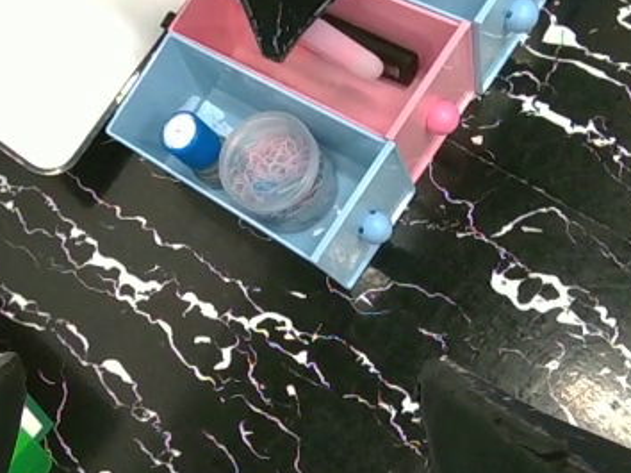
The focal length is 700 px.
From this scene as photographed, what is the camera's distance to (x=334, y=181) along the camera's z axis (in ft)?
1.415

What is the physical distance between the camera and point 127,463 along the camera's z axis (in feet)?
1.406

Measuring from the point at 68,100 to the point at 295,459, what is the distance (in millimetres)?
288

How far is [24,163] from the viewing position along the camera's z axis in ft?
1.555

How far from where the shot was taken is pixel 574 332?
15.44 inches

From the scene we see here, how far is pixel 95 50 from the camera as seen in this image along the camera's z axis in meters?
0.480

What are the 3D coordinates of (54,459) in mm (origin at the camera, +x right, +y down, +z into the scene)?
(-175, 150, 442)

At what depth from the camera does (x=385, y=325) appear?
41.8cm

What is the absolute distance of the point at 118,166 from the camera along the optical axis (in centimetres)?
50.1

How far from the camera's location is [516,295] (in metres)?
0.406

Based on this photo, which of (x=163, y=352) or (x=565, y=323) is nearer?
(x=565, y=323)

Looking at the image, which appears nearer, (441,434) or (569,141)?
(441,434)

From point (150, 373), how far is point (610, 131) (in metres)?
0.314

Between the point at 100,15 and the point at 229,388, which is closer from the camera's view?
the point at 229,388

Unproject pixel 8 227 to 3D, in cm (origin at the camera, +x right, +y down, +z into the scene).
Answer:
(-23.5, -0.7, 51.0)

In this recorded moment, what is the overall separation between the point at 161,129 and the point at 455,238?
0.203 m

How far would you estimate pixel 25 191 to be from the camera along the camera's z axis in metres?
0.516

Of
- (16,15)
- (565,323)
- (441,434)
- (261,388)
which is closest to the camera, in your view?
(441,434)

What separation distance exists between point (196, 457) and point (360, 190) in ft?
0.641

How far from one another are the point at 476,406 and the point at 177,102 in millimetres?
384

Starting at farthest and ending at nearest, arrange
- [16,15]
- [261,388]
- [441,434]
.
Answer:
[16,15]
[261,388]
[441,434]

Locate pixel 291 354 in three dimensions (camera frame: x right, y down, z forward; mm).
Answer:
(-15, 73, 426)

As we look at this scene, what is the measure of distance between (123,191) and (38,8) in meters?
0.137
